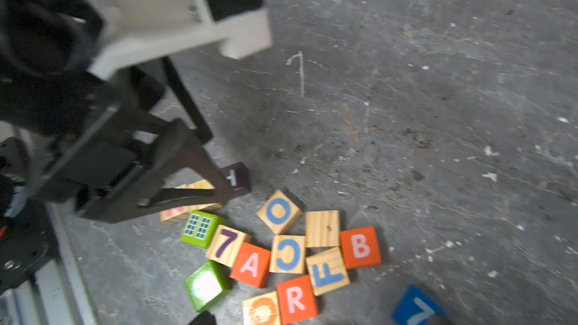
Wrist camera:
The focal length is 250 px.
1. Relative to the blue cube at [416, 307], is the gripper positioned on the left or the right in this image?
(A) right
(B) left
(B) left
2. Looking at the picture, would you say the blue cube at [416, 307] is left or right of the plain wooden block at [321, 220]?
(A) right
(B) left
(A) right
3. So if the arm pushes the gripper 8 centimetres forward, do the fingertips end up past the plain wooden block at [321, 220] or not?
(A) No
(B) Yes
(A) No
